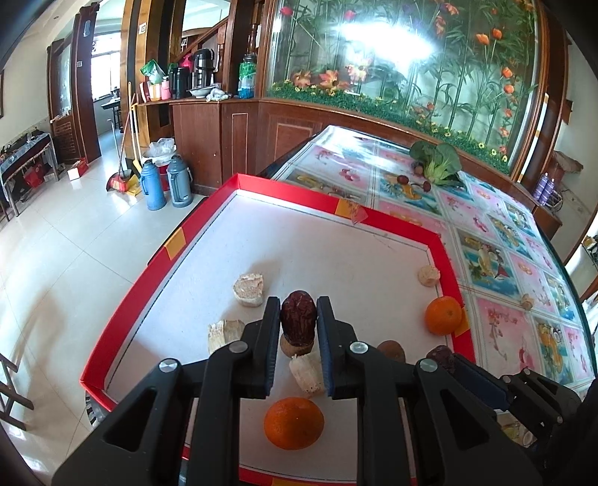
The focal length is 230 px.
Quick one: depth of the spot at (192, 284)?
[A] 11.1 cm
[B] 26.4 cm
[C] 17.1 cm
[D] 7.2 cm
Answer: C
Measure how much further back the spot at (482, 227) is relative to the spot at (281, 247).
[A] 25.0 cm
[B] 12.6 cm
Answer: B
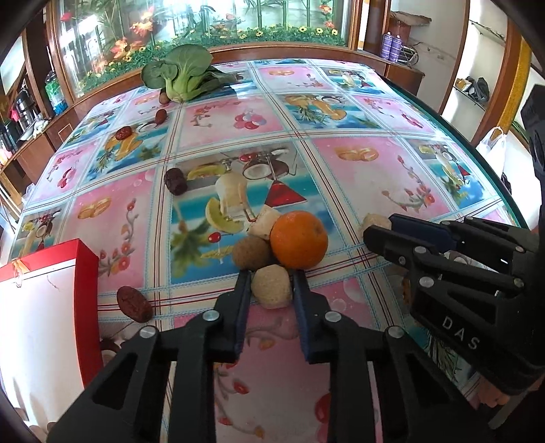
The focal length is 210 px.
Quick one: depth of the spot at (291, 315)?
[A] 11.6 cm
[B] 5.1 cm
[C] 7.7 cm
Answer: A
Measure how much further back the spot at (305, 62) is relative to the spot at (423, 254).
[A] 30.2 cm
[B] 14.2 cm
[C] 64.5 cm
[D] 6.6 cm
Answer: A
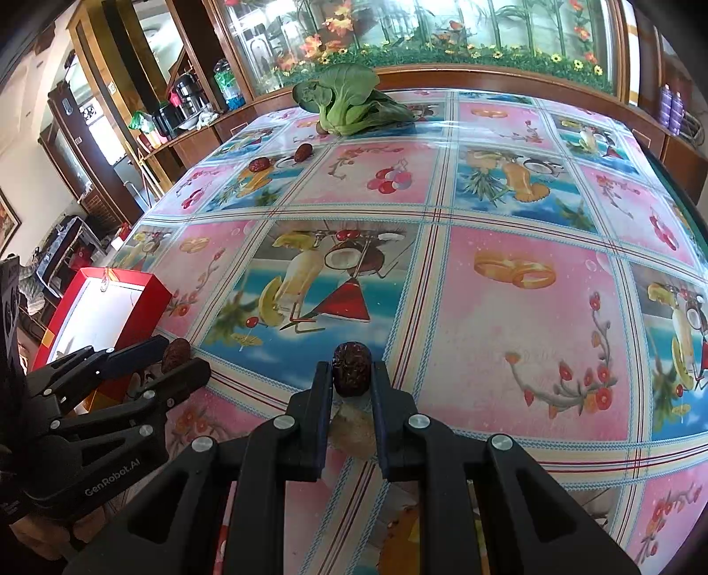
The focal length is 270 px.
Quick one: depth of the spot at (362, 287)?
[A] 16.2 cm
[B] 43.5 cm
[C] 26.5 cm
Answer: A
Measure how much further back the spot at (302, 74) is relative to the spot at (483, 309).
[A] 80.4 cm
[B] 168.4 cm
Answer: A
